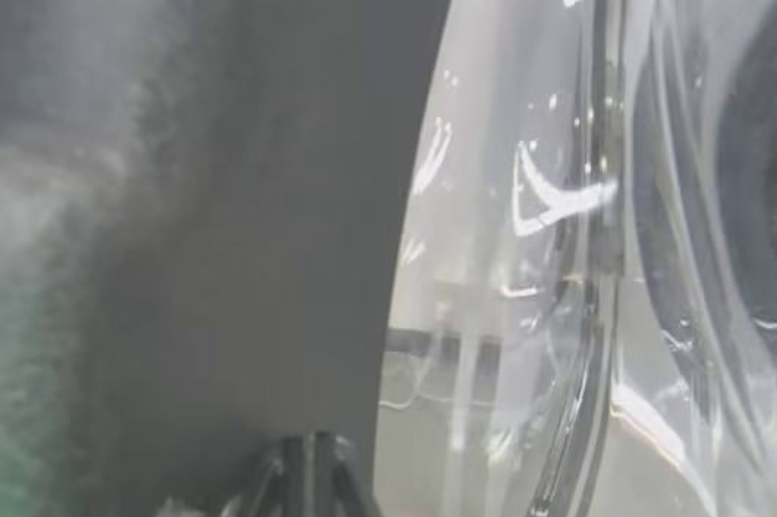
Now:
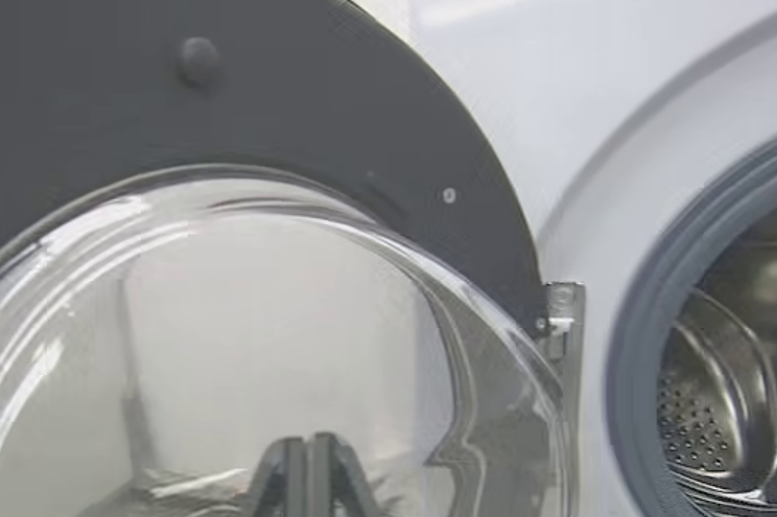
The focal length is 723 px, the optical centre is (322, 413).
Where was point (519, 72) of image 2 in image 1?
out of view
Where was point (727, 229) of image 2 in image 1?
out of view
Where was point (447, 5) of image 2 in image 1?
out of view
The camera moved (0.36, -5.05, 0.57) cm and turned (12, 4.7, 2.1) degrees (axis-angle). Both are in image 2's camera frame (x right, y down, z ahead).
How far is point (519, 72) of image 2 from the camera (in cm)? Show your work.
In image 1: out of view, so can't triangulate
Estimated depth: about 43.4 cm
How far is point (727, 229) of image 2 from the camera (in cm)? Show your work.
In image 1: out of view, so can't triangulate
Estimated depth: about 43.5 cm
